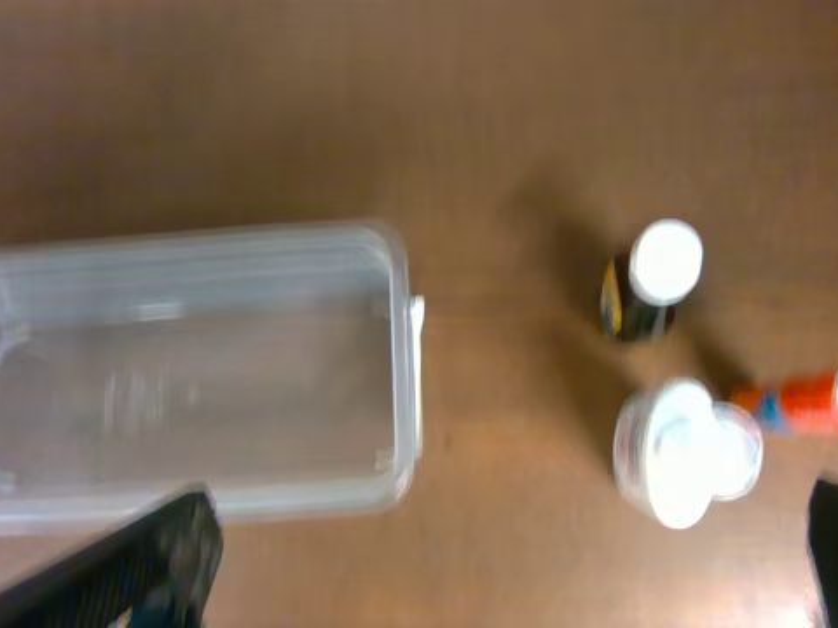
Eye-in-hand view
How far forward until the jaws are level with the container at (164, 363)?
25.1cm.
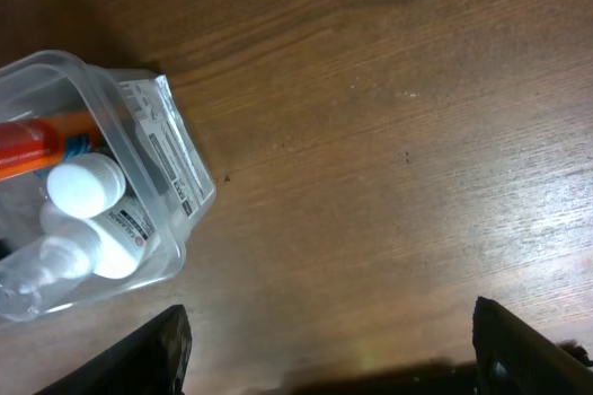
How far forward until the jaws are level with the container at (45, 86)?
14.1cm.
